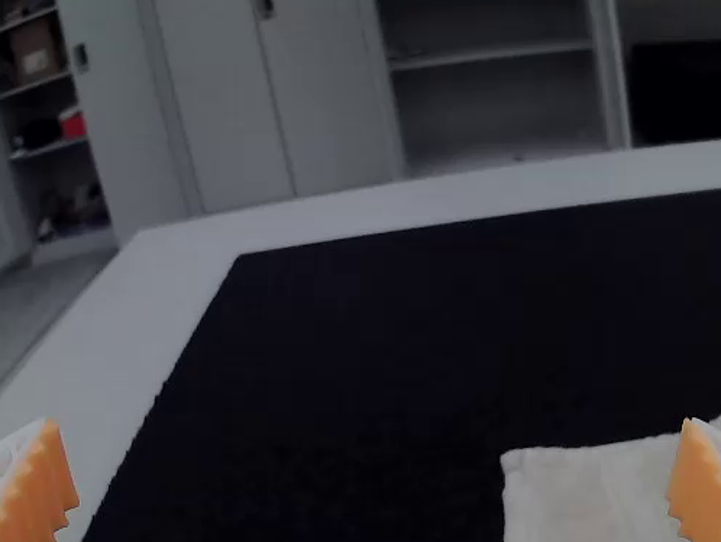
> Checking: how far is point (181,476) from my camera right now?
19.6 in.
> Which one's nearer, point (608,328) or point (504,494)?
Point (504,494).
> Estimate depth: point (717,215).
28.7 in.
> Work out how far point (343,84) is from the camera's viewpoint.
134.5 in.
